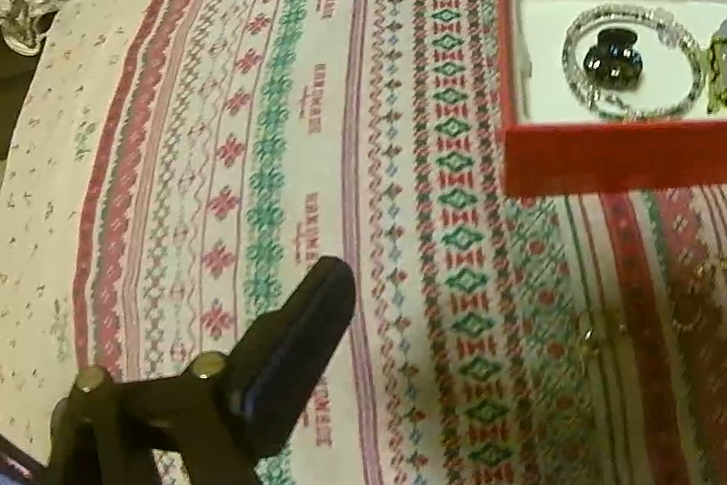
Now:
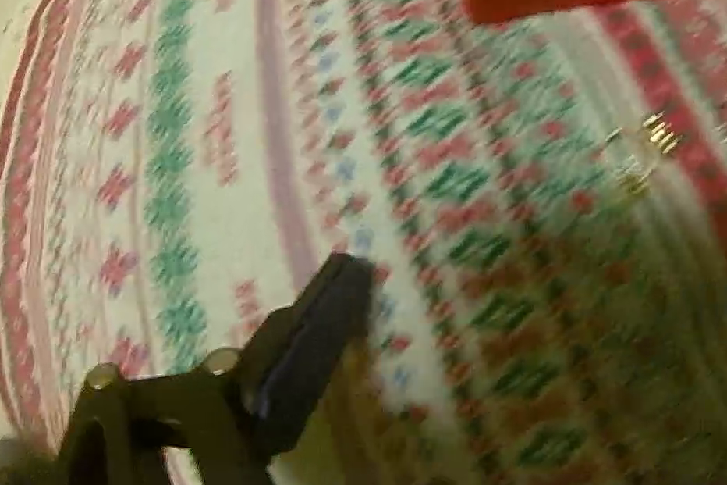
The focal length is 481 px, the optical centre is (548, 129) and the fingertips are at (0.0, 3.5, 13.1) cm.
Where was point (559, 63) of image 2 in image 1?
[563, 244]
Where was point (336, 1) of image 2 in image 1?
[405, 155]
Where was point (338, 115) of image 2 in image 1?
[399, 257]
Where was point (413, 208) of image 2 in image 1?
[442, 335]
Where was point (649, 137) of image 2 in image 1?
[613, 315]
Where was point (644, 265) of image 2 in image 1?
[586, 398]
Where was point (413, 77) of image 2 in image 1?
[455, 242]
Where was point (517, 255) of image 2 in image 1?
[504, 377]
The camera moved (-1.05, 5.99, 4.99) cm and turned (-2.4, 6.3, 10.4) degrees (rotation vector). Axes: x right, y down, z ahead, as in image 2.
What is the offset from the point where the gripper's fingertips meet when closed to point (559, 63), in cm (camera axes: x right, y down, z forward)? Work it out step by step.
In image 1: (563, 244)
Lens distortion: small
With the camera's turn undone = (563, 244) rotated by (2.4, -6.3, -10.4) degrees = (529, 223)
Parallax in y = 223 - 63 = 160 px
Pixels from centre = 223 - 129 = 94 px
Depth = (focal length × move down - pixels from centre × move ahead) / parallax = (481 × 5.99 - 94 × 4.99) / 160 = (2881.19 - 469.06) / 160 = 2412.13 / 160 = 15.1 cm
Right of the camera = (x - centre x) × depth / focal length = (559 - 548) × 15.1 / 481 = 0.3 cm
Down from the camera = (y - centre y) × depth / focal length = (63 - 129) × 15.1 / 481 = -2.1 cm
From the fingertips = (right, down, depth) - fingertips = (0.3, -2.1, 15.1) - (0.0, 3.5, 13.1) = (0.3, -5.6, 2.0) cm
Would closing now pinch that exact spot? no
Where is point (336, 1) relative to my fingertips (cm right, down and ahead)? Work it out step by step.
In image 1: (405, 155)
Lens distortion: too large to triangulate
Estimated depth ≈ 15.0 cm
Right of the camera ≈ -7.3 cm
Down from the camera ≈ -4.4 cm
From the fingertips = (right, down, depth) - fingertips = (-7.3, -4.4, 15.0) - (0.0, 3.5, 13.1) = (-7.3, -7.9, 1.9) cm
Would closing now pinch that exact spot? no
